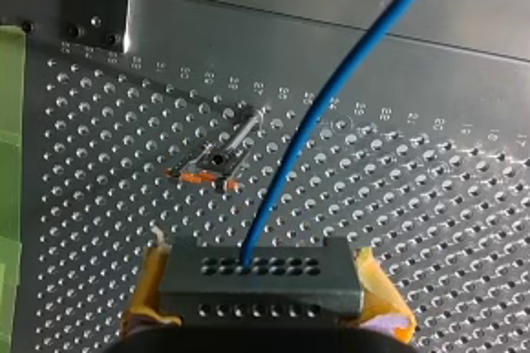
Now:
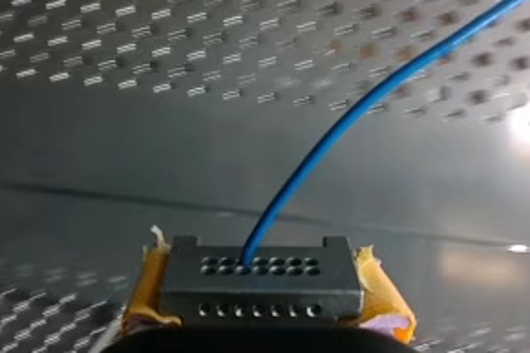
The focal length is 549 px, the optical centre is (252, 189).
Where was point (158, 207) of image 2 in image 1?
[301, 24]
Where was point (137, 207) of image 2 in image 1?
[285, 23]
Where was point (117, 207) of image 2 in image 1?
[268, 22]
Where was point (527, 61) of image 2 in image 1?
out of view
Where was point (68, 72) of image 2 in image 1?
out of view
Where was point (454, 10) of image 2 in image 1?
out of view
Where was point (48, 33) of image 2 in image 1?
out of view
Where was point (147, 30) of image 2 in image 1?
out of view
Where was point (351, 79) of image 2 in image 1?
out of view
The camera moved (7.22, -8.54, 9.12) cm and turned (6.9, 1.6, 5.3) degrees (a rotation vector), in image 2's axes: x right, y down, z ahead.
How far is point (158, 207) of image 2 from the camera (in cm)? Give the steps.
Match in image 1: (301, 24)
Lens distortion: small
Without the rotation = (301, 24) rotated by (-6.9, -1.6, -5.3) degrees = (272, 91)
Parallax in y = 91 - 207 = -116 px
Pixels from centre = 91 - 189 = -98 px
Depth = (focal length × move down - pixels from centre × move ahead) / parallax = (549 × (-8.54) - (-98) × 9.12) / (-116) = (-4688.46 - (-893.76)) / (-116) = -3794.7 / (-116) = 32.7 cm
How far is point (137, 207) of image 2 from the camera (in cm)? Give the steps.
Match in image 1: (285, 23)
Lens distortion: small
Without the rotation = (285, 23) rotated by (-6.9, -1.6, -5.3) degrees = (257, 91)
Parallax in x = 257 - 137 = 120 px
Pixels from centre = 257 - 252 = 5 px
Depth = (focal length × move right - pixels from centre × move ahead) / parallax = (549 × 7.22 - 5 × 9.12) / 120 = (3963.78 - 45.6) / 120 = 3918.18 / 120 = 32.7 cm
